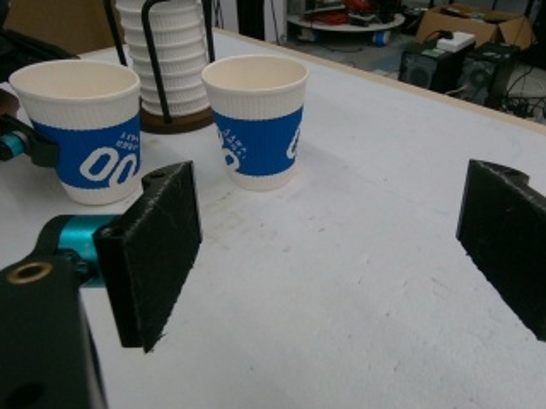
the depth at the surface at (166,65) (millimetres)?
369 millimeters
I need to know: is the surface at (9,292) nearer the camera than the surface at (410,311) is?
yes
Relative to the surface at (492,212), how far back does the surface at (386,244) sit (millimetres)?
163 millimeters
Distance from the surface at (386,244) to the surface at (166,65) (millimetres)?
270 millimeters
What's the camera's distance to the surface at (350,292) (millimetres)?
227 millimeters
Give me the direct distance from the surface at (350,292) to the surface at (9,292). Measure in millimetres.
192 millimeters
